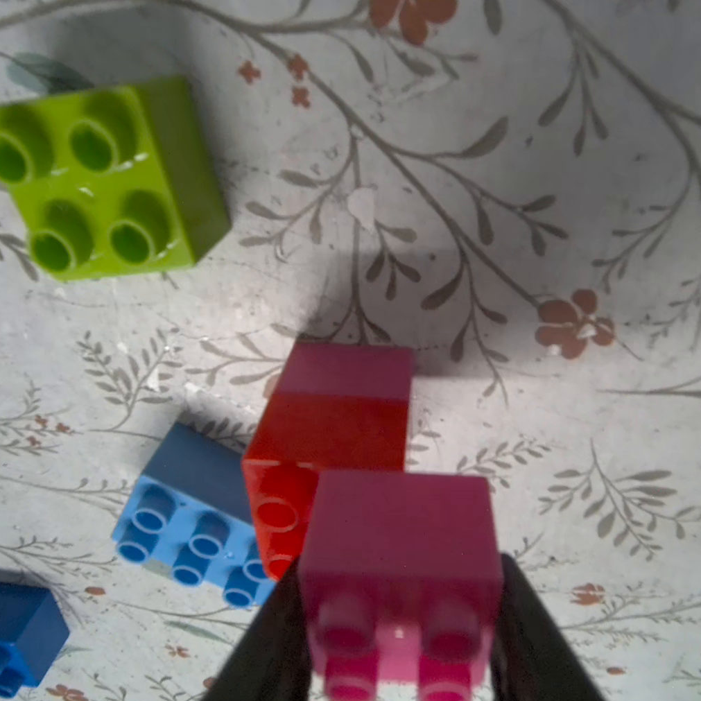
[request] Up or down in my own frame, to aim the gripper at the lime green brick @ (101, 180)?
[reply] Up.
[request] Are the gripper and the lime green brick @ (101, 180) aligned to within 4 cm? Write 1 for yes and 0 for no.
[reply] 0
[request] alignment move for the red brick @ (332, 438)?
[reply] Left by 2 cm and up by 2 cm.
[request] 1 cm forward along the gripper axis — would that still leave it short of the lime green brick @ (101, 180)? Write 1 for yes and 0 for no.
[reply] 1
